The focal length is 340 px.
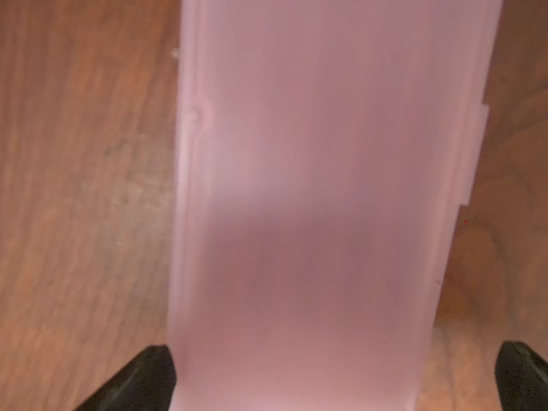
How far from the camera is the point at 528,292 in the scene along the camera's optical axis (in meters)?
0.103

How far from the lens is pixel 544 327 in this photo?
0.106m

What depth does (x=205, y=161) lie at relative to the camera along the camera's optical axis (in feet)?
0.346

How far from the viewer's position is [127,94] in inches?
4.13

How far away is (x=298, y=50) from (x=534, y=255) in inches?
3.82

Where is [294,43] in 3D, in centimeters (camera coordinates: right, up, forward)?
(0.6, 4.2, 9.3)

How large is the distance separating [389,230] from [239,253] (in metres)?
0.047

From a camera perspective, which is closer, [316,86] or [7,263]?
[316,86]

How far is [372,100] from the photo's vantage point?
93 millimetres

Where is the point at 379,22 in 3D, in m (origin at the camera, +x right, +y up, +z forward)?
(0.029, 0.048, 0.088)

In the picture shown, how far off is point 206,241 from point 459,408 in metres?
0.105

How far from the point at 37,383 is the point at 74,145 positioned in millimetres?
78

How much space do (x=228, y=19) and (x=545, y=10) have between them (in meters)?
0.091

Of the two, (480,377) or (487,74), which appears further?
(480,377)

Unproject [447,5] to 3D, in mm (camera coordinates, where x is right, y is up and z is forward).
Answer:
(48, 53, 84)

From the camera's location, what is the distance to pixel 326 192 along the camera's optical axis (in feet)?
0.333

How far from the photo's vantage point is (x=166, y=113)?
4.11 inches

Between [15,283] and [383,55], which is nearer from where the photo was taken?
[383,55]

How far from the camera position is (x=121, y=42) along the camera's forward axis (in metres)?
0.101

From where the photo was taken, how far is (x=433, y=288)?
0.347 feet

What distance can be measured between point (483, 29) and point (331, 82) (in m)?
0.047
